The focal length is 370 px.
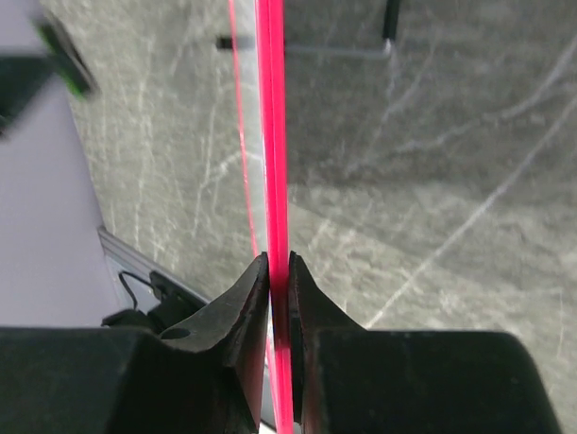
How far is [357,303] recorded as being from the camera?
1.396 ft

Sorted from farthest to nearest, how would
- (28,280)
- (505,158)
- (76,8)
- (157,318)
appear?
1. (28,280)
2. (157,318)
3. (76,8)
4. (505,158)

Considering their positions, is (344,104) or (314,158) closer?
(344,104)

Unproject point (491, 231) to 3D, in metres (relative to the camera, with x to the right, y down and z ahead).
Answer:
(0.164, 0.011, 0.296)

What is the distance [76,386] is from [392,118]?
31.1 cm

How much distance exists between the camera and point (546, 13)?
22.0 cm

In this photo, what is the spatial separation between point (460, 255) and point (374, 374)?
325mm

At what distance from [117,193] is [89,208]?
0.144 meters

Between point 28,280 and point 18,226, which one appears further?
point 28,280

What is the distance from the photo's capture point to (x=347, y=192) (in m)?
0.367

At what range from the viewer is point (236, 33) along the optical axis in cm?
36.9

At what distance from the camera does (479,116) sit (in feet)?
0.874

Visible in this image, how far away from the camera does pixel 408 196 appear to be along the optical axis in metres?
0.328

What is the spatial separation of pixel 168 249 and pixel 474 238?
51.2cm

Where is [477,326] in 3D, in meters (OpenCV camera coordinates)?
(0.176, 0.102, 0.341)

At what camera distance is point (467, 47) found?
0.829 ft

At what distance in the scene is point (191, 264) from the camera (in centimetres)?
63.0

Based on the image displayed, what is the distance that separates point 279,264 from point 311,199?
285mm

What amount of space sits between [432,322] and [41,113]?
0.711m

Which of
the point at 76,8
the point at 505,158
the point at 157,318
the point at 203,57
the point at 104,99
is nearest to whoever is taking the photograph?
the point at 505,158

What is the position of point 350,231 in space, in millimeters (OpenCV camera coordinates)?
(65, 15, 386)

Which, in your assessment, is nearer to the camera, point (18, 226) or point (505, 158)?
point (505, 158)

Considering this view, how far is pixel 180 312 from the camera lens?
2.182ft
